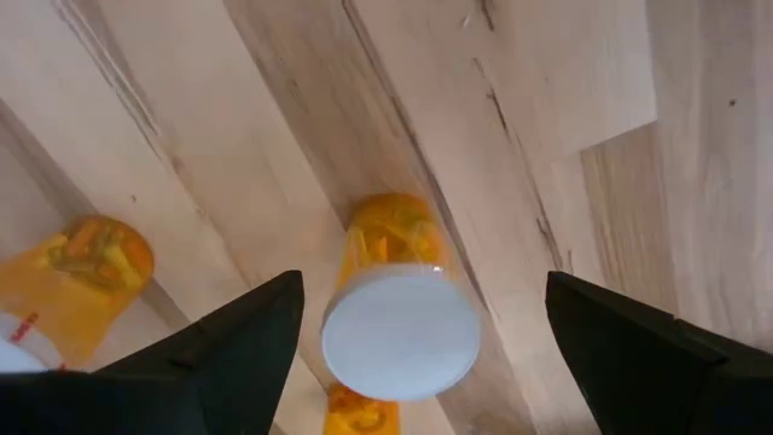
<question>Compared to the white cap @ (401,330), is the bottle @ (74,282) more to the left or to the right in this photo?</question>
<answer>Left</answer>
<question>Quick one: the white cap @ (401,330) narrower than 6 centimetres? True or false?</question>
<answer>True</answer>
